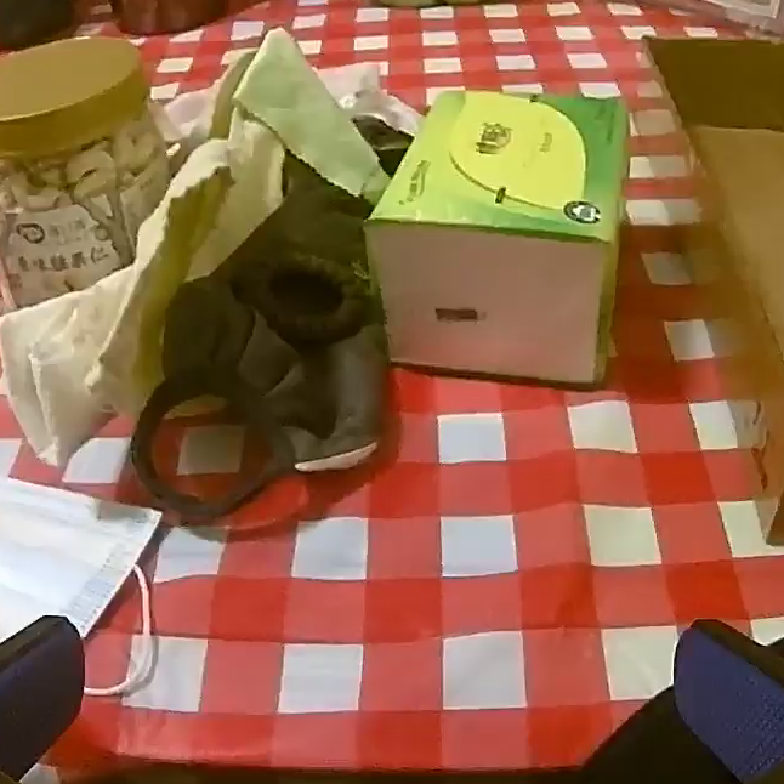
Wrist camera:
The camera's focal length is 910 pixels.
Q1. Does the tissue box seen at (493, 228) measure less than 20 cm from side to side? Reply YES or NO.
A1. YES

